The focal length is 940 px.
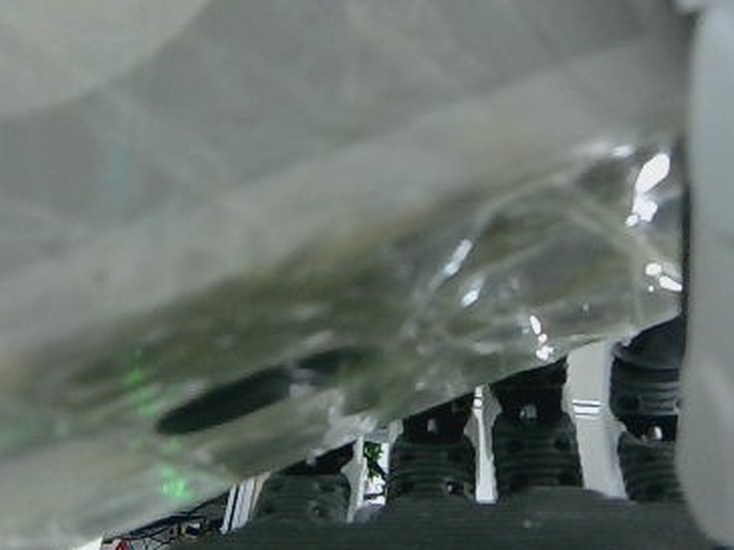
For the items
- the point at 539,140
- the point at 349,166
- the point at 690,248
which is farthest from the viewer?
the point at 349,166

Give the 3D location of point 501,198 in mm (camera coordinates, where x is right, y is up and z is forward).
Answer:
(23, 13, 156)

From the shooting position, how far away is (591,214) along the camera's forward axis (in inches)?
6.81

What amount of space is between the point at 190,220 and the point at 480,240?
0.187 ft

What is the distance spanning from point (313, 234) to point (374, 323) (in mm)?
37

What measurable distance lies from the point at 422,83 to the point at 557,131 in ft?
0.122

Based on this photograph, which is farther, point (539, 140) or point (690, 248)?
point (539, 140)

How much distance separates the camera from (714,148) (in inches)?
4.53

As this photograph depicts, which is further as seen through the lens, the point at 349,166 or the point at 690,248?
the point at 349,166

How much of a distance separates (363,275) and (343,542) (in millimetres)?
47

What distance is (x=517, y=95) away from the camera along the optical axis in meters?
0.152

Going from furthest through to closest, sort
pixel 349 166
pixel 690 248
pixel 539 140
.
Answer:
pixel 349 166 → pixel 539 140 → pixel 690 248

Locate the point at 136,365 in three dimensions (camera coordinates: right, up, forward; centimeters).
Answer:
(-4.2, -1.7, 17.6)

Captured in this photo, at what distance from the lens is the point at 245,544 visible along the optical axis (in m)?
0.155

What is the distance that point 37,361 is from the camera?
215 millimetres

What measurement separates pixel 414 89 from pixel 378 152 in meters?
0.017

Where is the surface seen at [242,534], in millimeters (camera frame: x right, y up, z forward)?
(-20, -43, 159)

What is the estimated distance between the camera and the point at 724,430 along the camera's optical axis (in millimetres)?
122

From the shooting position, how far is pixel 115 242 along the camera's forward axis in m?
0.204

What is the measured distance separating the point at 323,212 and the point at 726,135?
0.072m

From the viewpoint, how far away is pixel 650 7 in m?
0.149

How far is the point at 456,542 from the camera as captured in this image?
152 millimetres
